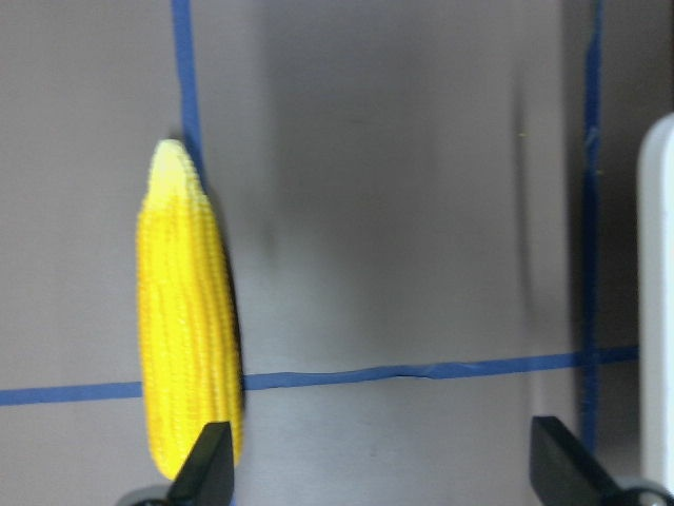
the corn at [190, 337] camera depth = 10.3 in.
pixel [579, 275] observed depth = 12.5 in.
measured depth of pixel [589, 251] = 12.5 in.
